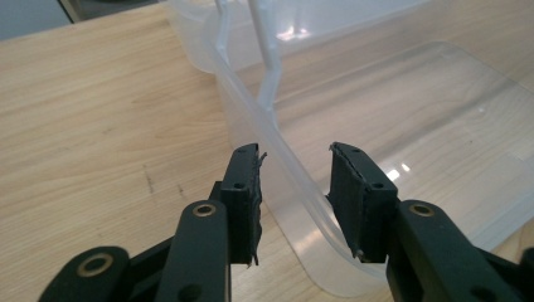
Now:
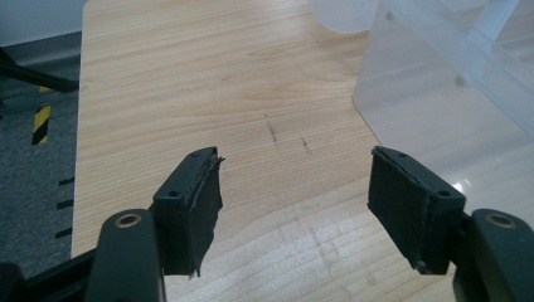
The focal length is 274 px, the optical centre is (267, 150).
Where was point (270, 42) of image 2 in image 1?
[155, 86]
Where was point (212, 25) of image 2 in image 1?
[96, 74]
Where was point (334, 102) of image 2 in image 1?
[213, 143]
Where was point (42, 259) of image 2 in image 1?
out of view
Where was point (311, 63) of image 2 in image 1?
[194, 104]
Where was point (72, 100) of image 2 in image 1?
out of view
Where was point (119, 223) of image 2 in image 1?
on the gripper
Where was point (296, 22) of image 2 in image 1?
[182, 62]
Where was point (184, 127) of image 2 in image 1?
[58, 190]
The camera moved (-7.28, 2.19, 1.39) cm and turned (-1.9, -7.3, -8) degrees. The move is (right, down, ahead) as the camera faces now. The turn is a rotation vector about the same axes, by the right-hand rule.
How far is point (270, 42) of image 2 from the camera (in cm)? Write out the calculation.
Match in image 1: (155, 86)
Lens distortion: small
Without the rotation = (155, 86) rotated by (1.9, 7.3, 8) degrees = (203, 67)
Disparity in x = 203 - 270 = -67 px
Pixels from centre = 203 - 267 = -64 px
Depth = (focal length * move right - pixels from centre * move ahead) / disparity = (274 * (-7.28) - (-64) * 1.39) / (-67) = (-1994.72 - (-88.96)) / (-67) = -1905.76 / (-67) = 28.4 cm
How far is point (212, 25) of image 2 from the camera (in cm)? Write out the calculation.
Match in image 1: (96, 74)
Lens distortion: small
Without the rotation = (96, 74) rotated by (1.9, 7.3, 8) degrees = (151, 50)
Disparity in x = 151 - 212 = -61 px
Pixels from centre = 151 - 267 = -116 px
Depth = (focal length * move right - pixels from centre * move ahead) / disparity = (274 * (-7.28) - (-116) * 1.39) / (-61) = (-1994.72 - (-161.24)) / (-61) = -1833.48 / (-61) = 30.1 cm
